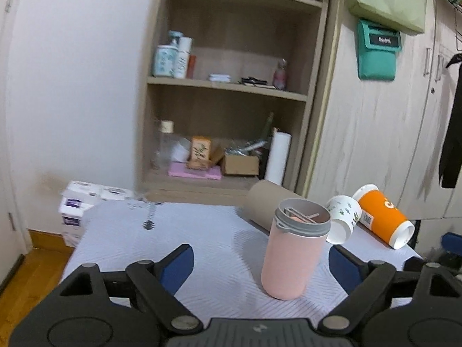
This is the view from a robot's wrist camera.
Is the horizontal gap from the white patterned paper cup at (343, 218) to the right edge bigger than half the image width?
no

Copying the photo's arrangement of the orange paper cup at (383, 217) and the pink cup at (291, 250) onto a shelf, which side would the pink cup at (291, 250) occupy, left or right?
left

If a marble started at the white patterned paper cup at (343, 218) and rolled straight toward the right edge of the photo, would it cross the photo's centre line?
no

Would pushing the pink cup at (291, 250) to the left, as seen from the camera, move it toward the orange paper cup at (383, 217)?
no

